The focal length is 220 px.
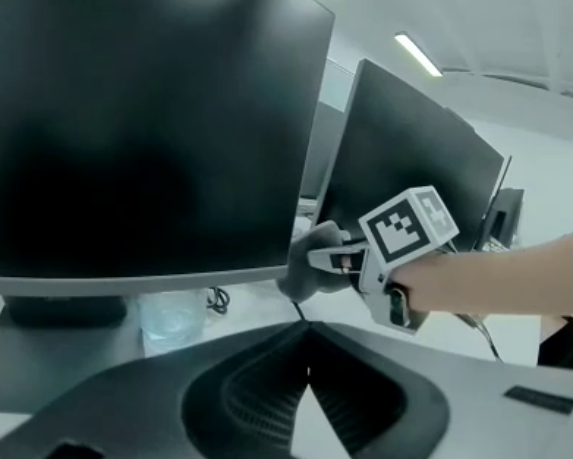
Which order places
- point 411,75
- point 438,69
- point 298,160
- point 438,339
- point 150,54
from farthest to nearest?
point 411,75 → point 438,69 → point 438,339 → point 298,160 → point 150,54

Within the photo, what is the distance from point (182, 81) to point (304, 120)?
12.6cm

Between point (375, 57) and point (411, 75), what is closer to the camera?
point (375, 57)

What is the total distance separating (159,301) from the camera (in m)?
0.239

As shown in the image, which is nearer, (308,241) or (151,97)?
(151,97)

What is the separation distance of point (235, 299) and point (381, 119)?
399 millimetres

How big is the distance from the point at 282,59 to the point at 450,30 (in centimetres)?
409.9

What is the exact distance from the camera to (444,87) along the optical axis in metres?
3.363

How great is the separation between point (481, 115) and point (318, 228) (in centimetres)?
479.8

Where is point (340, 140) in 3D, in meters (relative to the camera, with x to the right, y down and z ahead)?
(0.082, -0.136, 0.313)

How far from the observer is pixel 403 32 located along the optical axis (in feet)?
6.469

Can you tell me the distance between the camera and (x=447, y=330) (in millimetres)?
411

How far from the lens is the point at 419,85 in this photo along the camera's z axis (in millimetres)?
3464

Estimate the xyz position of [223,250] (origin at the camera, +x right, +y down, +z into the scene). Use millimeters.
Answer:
(-62, 21, 217)

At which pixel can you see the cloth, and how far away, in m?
(299, 279), 0.338 m

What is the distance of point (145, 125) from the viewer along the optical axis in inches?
5.73

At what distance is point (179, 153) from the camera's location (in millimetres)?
167

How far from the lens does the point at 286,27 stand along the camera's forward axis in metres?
0.171
